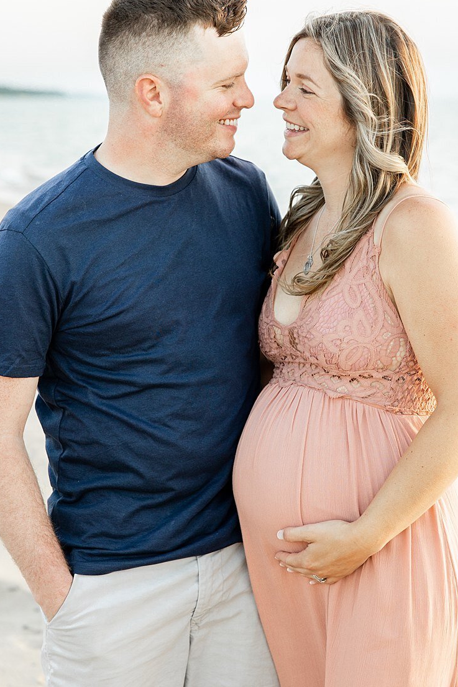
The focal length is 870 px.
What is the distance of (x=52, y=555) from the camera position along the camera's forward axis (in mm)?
2204

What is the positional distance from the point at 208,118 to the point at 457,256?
2.42 ft

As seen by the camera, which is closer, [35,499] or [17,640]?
[35,499]

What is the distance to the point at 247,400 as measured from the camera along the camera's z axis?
7.99ft

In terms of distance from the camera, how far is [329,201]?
247 centimetres

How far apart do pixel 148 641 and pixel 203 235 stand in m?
1.09

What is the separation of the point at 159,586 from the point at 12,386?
66cm

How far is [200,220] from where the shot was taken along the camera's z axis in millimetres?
2339

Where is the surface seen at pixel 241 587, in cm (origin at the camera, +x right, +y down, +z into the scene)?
(3, 69, 244)

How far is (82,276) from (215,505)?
73cm

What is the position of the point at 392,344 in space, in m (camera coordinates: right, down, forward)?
(0.41, 0.00, 2.17)

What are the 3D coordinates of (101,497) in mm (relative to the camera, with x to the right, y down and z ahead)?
(-333, 402, 2273)

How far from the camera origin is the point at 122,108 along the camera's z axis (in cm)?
230

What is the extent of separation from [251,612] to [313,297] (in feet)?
2.97

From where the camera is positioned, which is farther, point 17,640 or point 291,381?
point 17,640

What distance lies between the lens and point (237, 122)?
251 centimetres

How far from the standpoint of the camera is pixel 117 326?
2.19 metres

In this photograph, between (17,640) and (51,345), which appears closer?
(51,345)

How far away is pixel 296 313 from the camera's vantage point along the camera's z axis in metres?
2.37

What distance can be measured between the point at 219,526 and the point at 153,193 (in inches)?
36.3

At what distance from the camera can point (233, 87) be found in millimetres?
2327
